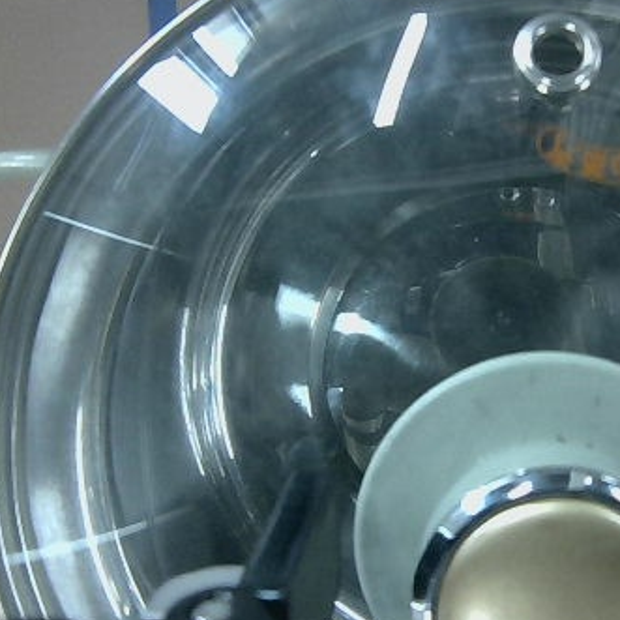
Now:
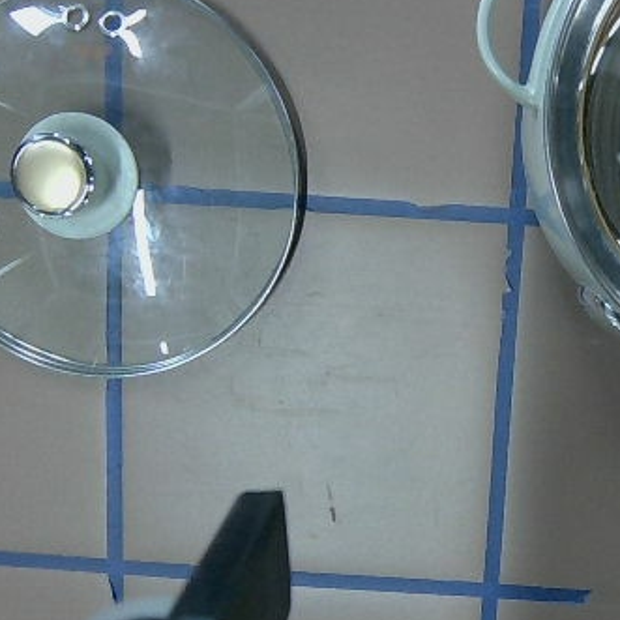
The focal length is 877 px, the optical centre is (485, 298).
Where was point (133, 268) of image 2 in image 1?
out of view
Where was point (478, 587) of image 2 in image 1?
out of view
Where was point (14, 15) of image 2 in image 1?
out of view
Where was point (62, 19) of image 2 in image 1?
out of view
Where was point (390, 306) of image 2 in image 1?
out of view
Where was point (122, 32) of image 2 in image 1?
out of view
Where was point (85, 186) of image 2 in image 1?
out of view
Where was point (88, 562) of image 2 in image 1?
out of view
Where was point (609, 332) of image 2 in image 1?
out of view
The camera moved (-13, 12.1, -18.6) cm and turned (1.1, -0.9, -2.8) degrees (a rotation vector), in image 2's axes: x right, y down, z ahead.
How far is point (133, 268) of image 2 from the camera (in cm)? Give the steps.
Match in image 1: out of view, so can't triangulate
Depth: about 52.4 cm
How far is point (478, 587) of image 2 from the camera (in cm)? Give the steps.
Match in image 1: out of view, so can't triangulate
Depth: about 54.9 cm
